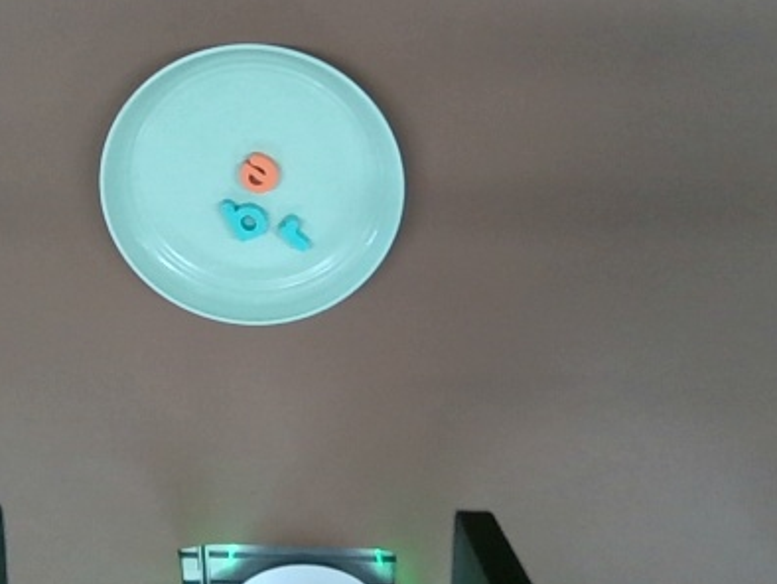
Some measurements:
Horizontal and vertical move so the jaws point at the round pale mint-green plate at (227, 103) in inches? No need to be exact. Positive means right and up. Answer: -1, 5
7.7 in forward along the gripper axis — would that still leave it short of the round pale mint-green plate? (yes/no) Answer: yes
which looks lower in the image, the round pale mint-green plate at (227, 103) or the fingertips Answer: the fingertips
